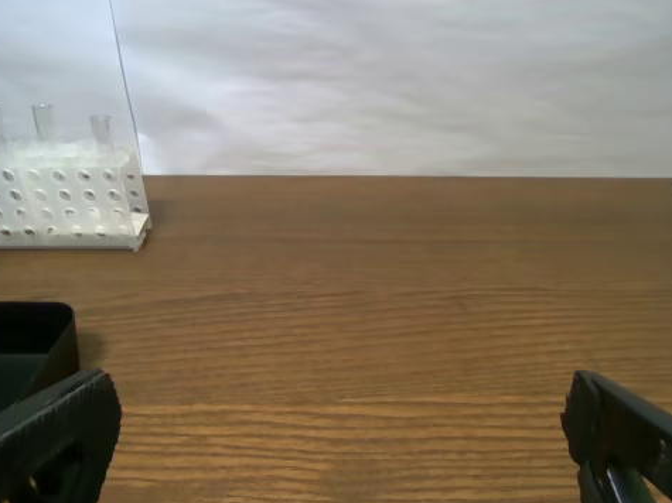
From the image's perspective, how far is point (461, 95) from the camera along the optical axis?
58.9cm

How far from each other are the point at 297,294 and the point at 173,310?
10.5cm

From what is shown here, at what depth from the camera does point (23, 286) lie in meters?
0.41

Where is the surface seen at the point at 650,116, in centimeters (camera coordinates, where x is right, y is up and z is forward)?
(42.7, 18.4, 61.8)

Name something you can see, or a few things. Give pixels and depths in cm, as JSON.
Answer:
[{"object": "rack", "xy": [31, 202], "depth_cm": 43.5}]

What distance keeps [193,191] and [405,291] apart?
1.023ft

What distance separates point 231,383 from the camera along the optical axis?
1.045 feet

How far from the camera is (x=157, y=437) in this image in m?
0.28

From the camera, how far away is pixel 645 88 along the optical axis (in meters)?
0.60

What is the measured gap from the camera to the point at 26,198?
0.43 metres

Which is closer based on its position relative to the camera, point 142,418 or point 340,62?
point 142,418

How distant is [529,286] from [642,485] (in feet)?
1.25

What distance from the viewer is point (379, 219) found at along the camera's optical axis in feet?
1.74

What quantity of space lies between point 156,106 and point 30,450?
22.44 inches

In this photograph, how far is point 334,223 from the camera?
1.706ft

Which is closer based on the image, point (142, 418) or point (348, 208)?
point (142, 418)

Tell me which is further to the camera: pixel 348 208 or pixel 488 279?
pixel 348 208

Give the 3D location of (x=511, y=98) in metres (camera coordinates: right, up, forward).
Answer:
(0.227, 0.199, 0.595)
